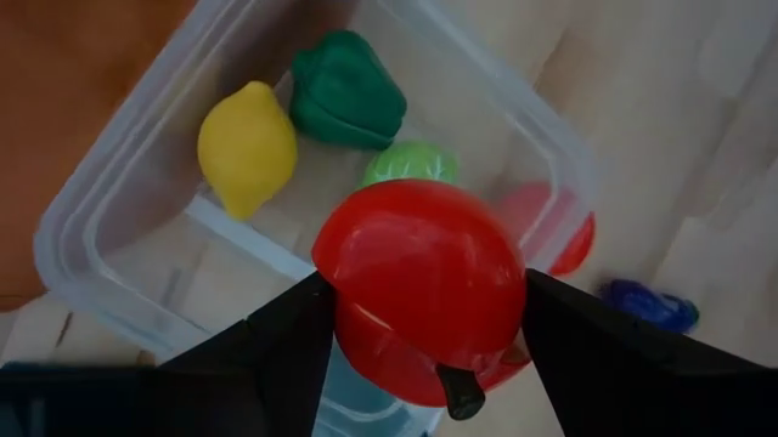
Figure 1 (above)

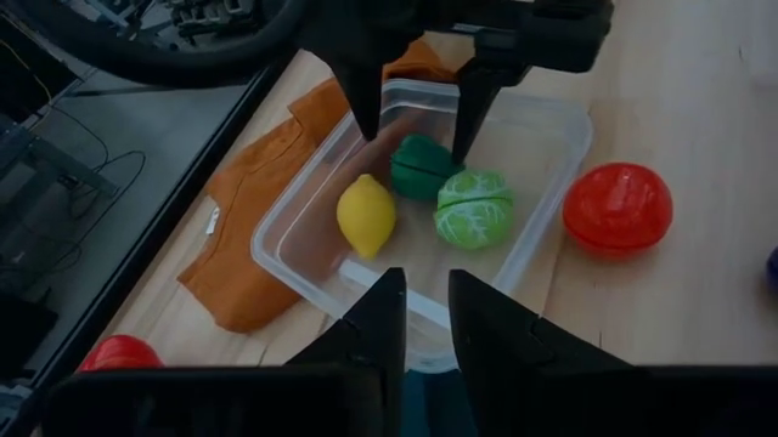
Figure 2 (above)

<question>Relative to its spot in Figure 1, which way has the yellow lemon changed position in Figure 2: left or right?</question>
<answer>right</answer>
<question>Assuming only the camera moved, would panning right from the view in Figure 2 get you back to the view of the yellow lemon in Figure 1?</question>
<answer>yes</answer>
